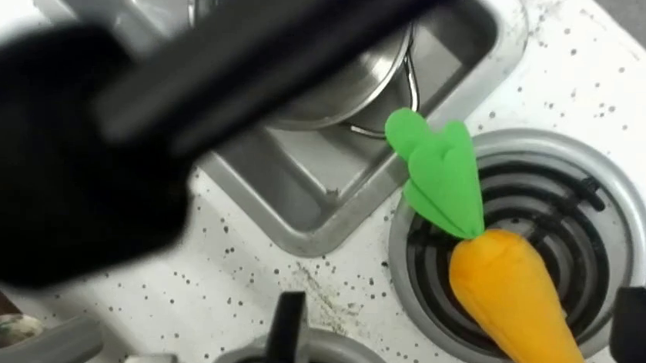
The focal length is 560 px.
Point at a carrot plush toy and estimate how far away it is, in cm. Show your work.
Location: (503, 288)
Opposite edges: (455, 296), (535, 250)
Size in the image = √((535 - 455)² + (296 - 250)²) = 92 px
Actual size ≈ 4.3 cm
Depth = focal length · actual size / size in the image = 560 · 4.3 / 92 = 26.2 cm
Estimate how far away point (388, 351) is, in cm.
33.5
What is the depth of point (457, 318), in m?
0.308
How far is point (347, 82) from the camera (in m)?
0.310
